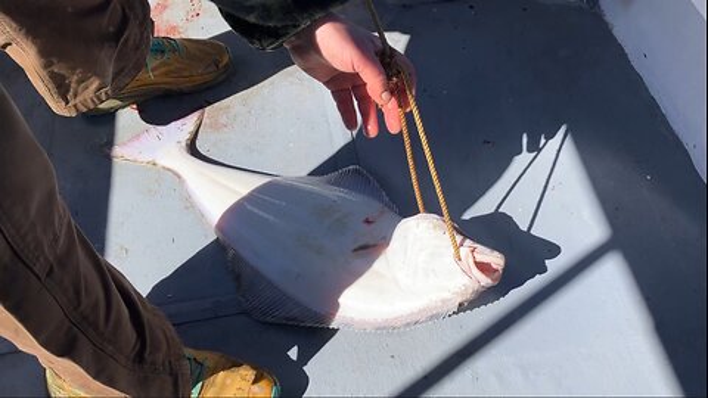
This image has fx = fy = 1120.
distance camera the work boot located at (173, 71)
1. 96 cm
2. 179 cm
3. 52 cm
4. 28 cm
2. 179 cm
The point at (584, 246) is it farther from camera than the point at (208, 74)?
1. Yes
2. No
2. No
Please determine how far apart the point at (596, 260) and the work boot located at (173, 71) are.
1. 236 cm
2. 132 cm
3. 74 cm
3. 74 cm
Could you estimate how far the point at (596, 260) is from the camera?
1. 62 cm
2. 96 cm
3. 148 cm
3. 148 cm
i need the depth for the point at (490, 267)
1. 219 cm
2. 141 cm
2. 141 cm
